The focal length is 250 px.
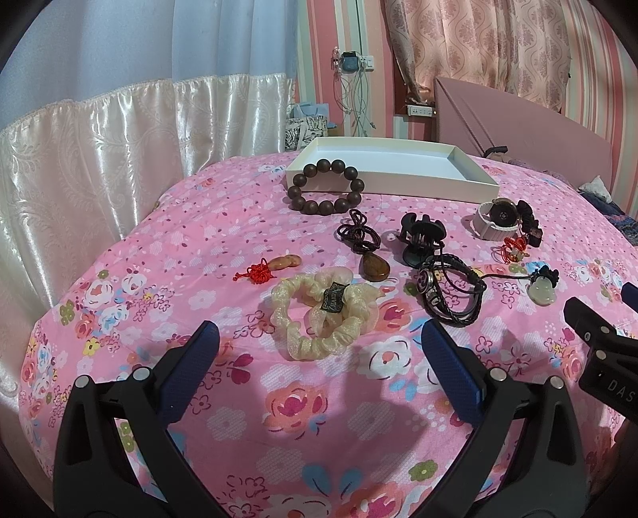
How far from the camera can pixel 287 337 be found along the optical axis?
15.1 cm

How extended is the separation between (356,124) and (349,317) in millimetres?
1378

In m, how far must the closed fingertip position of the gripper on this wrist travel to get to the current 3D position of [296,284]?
0.052

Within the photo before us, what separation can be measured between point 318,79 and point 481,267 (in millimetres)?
1362

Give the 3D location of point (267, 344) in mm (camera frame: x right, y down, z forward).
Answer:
(-36, 64, 166)

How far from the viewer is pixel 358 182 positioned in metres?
0.313

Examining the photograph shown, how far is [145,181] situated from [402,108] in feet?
4.393

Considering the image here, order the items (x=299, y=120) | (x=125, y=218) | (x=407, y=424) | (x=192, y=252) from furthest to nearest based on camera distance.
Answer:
(x=299, y=120) > (x=125, y=218) > (x=192, y=252) > (x=407, y=424)

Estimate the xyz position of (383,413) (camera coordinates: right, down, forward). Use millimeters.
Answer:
(38, 94, 119)

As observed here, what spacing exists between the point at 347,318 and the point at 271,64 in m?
0.877

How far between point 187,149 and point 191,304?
1.534ft

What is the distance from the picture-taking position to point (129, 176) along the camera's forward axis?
1.060 ft

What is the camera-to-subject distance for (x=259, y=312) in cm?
18.9

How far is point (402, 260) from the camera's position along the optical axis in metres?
0.230

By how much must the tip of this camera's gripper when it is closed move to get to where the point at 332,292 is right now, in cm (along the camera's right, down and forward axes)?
(1.1, -0.7, 5.0)

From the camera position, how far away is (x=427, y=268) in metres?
0.196

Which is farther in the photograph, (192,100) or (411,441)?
(192,100)

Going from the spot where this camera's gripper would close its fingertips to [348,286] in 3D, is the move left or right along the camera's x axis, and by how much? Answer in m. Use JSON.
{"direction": "right", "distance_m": 0.022}

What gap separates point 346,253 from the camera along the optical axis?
24.5cm

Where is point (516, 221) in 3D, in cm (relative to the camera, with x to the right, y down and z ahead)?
(25.6, -4.3, 24.0)

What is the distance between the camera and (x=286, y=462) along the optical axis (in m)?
0.099

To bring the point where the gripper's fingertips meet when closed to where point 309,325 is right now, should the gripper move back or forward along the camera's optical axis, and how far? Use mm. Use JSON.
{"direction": "forward", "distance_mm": 46}

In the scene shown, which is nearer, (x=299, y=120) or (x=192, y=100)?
(x=192, y=100)

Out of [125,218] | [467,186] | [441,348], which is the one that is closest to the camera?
[441,348]

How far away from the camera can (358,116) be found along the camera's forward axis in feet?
4.061

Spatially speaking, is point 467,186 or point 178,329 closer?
point 178,329

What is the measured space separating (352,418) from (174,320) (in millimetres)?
162
